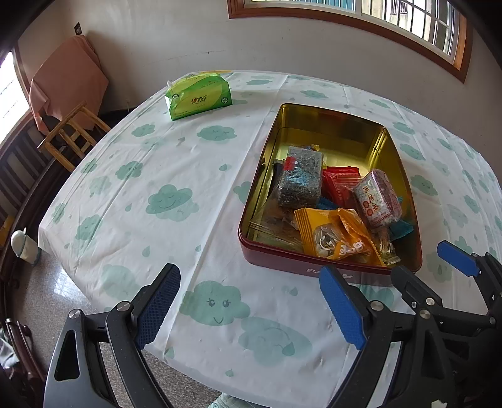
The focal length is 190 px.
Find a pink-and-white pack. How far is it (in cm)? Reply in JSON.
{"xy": [376, 198], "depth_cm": 14.8}
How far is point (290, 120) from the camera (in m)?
0.282
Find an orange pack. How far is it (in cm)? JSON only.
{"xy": [333, 237], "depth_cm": 13.9}
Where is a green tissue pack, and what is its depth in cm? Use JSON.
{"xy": [199, 96], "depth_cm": 32.5}
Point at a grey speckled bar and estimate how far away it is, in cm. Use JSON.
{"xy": [300, 180], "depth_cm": 15.8}
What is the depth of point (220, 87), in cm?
32.4
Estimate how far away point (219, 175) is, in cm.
25.3
